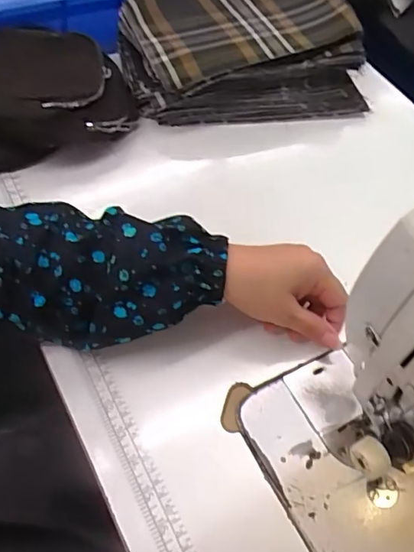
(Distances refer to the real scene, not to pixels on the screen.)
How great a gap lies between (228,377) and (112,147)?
0.926 feet

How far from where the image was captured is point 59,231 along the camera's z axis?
15.27 inches

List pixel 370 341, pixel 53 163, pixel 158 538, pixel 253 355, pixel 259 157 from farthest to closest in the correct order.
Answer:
pixel 259 157
pixel 53 163
pixel 253 355
pixel 158 538
pixel 370 341

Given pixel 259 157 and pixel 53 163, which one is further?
pixel 259 157

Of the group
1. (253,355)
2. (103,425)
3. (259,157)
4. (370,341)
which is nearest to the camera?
(370,341)

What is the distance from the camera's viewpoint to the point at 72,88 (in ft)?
1.698

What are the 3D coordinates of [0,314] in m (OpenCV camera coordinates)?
(-0.160, 0.031, 0.390)

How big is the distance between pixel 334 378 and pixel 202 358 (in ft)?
0.378

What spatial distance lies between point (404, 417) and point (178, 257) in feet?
0.649

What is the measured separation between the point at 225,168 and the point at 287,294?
0.235m

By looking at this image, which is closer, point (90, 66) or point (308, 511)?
point (308, 511)

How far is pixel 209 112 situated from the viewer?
58.5 cm

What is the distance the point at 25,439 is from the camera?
0.558 metres

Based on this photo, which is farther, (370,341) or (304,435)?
(304,435)

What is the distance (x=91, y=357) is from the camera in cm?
40.8

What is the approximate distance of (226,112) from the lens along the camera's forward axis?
1.926 ft

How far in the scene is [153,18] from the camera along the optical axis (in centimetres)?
57.4

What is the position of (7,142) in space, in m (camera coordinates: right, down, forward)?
(-0.198, -0.131, 0.517)

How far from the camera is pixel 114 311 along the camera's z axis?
38.3 cm

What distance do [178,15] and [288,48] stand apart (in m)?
0.132

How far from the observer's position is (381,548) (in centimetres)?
32.8

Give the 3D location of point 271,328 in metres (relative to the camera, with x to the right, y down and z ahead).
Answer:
(0.058, 0.047, 0.430)

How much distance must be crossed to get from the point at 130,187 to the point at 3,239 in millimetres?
211
